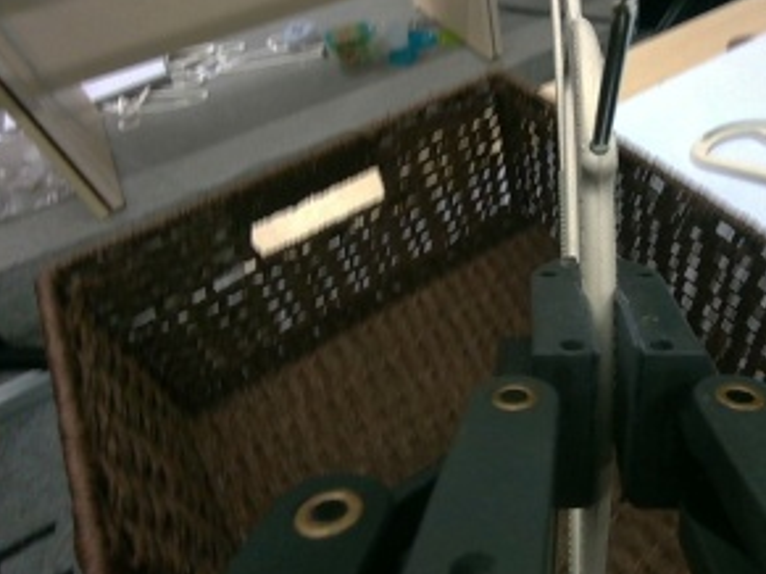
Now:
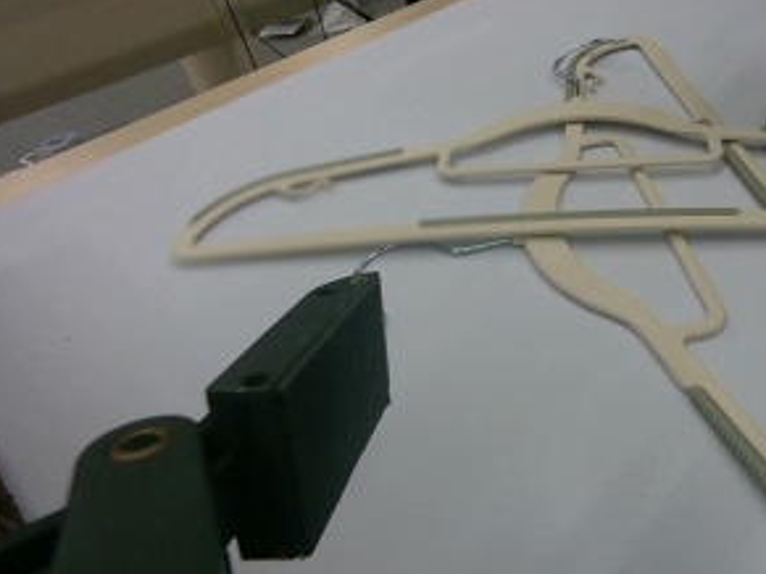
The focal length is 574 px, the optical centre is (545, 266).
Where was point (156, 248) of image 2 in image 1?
hidden
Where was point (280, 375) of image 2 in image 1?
on the gripper
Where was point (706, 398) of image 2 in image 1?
out of view
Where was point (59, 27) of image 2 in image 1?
out of view
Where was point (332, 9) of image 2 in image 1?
out of view
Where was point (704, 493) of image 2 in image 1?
out of view
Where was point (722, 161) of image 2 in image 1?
out of view
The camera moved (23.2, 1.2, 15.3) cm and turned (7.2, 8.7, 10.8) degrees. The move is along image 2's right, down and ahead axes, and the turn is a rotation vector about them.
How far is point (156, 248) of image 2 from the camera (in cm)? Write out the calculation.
Match in image 1: hidden, so can't triangulate
Depth ≈ 29.0 cm
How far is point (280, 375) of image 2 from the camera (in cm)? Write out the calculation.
Match in image 1: it moves with the camera, so can't triangulate
Depth ≈ 6.8 cm
